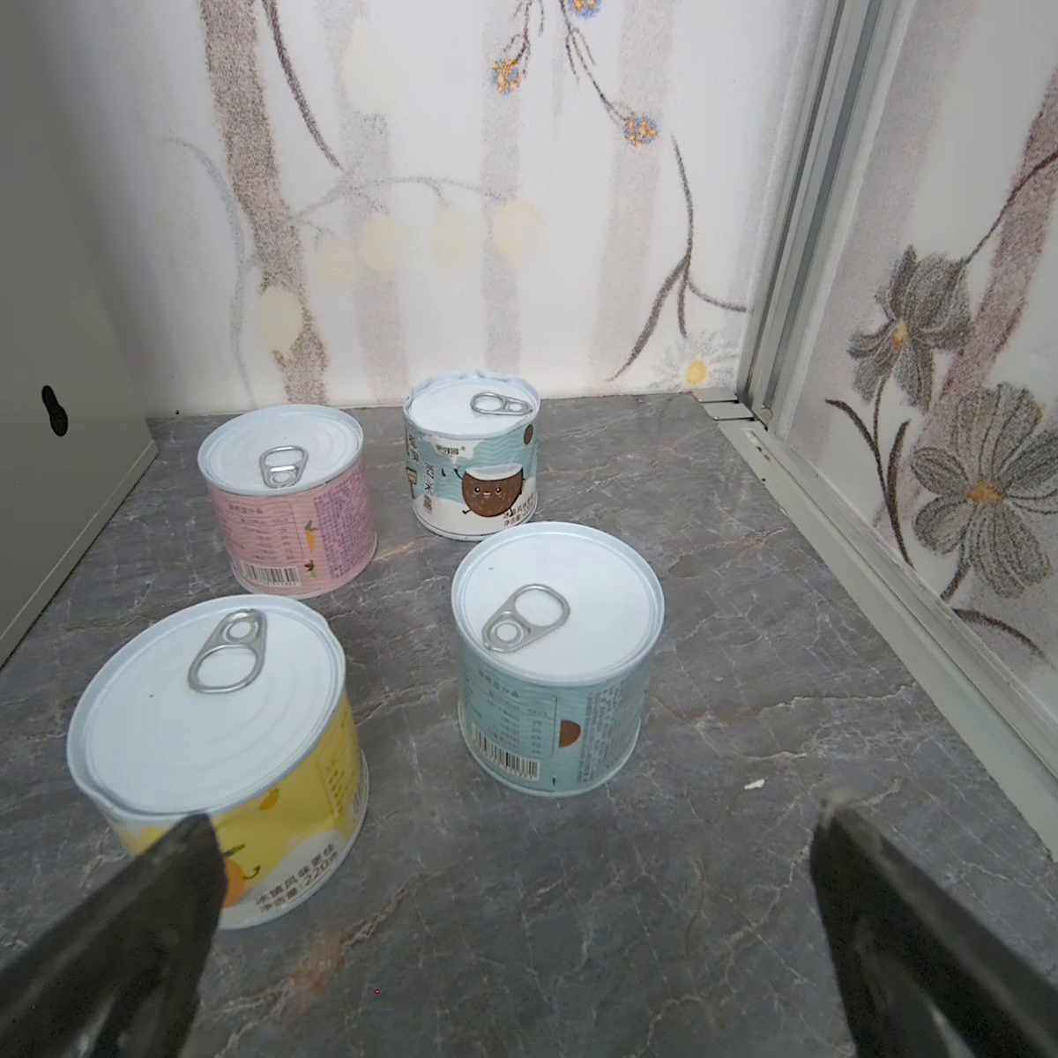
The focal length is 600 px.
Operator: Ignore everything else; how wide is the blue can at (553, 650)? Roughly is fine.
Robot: Around 64 mm.
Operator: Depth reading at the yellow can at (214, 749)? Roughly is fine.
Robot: Around 166 mm.
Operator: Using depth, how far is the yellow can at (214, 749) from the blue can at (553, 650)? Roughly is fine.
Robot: Around 102 mm.
